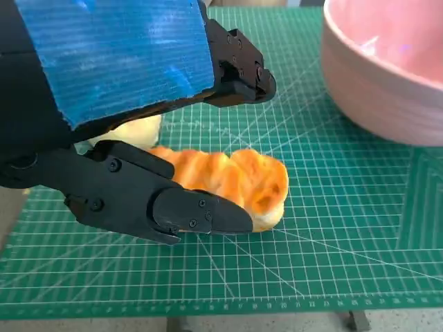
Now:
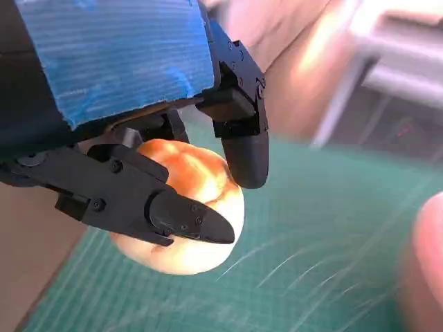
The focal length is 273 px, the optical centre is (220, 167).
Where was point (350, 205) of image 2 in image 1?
[289, 47]
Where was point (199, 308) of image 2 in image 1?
[171, 127]
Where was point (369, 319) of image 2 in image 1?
[306, 112]
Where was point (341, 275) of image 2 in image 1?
[283, 91]
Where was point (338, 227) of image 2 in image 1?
[279, 63]
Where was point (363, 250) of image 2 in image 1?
[301, 74]
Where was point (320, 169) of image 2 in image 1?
[261, 27]
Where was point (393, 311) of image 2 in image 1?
[324, 105]
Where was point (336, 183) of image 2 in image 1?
[276, 35]
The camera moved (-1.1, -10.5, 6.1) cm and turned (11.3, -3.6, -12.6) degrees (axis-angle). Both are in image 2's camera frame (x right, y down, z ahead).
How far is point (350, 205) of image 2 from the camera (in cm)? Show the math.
Same point in image 1: (289, 47)
Lens distortion: small
Without the rotation = (289, 47) rotated by (-11.3, 3.6, 12.6) degrees = (321, 123)
Shift in y = 123 - 205 = -82 px
Pixels from centre = 123 - 167 = -44 px
Depth = (focal length * move down - pixels from centre * move ahead) / shift = (273 * (-10.5) - (-44) * 6.1) / (-82) = (-2866.5 - (-268.4)) / (-82) = -2598.1 / (-82) = 31.7 cm
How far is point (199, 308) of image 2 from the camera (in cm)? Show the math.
Same point in image 1: (171, 127)
Lens distortion: small
Without the rotation = (171, 127) rotated by (-11.3, 3.6, 12.6) degrees = (193, 173)
Shift in y = 173 - 308 = -135 px
Pixels from centre = 173 - 167 = 6 px
Depth = (focal length * move down - pixels from centre * move ahead) / shift = (273 * (-10.5) - 6 * 6.1) / (-135) = (-2866.5 - 36.6) / (-135) = -2903.1 / (-135) = 21.5 cm
